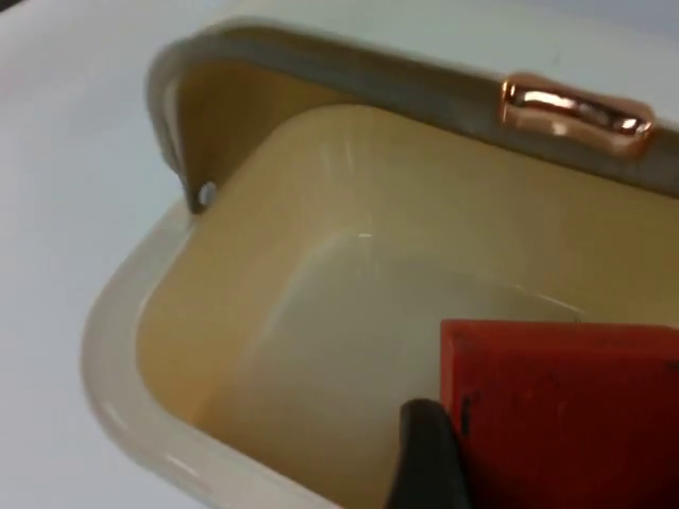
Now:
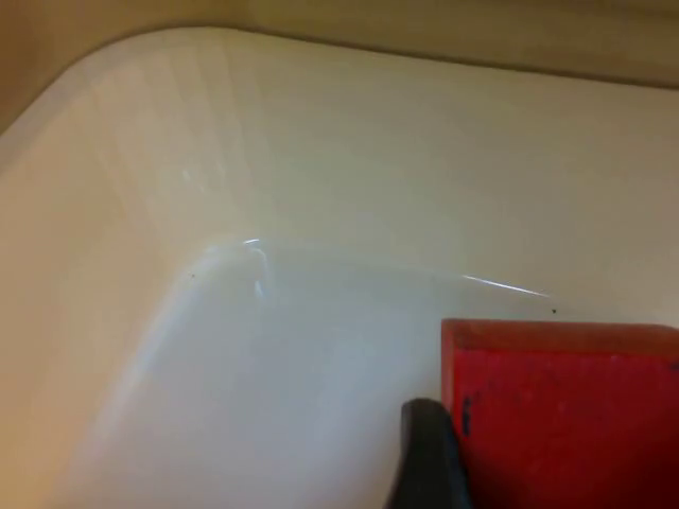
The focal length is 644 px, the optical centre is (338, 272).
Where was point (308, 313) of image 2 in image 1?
[396, 294]
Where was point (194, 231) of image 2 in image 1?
[324, 223]
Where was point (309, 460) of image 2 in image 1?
[385, 394]
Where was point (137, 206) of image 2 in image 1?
[295, 204]
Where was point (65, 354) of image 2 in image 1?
[238, 297]
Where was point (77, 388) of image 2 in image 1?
[240, 320]
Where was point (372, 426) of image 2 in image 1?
[431, 380]
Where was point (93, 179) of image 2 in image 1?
[275, 187]
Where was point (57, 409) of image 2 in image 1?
[228, 331]
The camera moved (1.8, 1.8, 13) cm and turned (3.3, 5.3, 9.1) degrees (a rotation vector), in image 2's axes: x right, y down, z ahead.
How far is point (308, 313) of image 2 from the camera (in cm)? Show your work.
Match in image 1: (396, 294)
Lens distortion: small
Corrected for the turn = (396, 294) rotated by (-3.3, -5.3, -9.1) degrees = (342, 326)
Shift in x = 342 - 308 = 34 px
Pixels from centre = 342 - 338 = 4 px
Depth = (focal length * move right - pixels from centre * move ahead) / shift = (644 * 1.8 - 4 * 13) / 34 = (1159.2 - 52) / 34 = 1107.2 / 34 = 32.6 cm
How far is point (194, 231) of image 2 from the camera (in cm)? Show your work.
Match in image 1: (324, 223)
Lens distortion: small
Corrected for the turn = (324, 223) rotated by (-3.3, -5.3, -9.1) degrees = (260, 267)
Shift in x = 260 - 194 = 66 px
Pixels from centre = 260 - 338 = -78 px
Depth = (focal length * move right - pixels from centre * move ahead) / shift = (644 * 1.8 - (-78) * 13) / 66 = (1159.2 - (-1014)) / 66 = 2173.2 / 66 = 32.9 cm
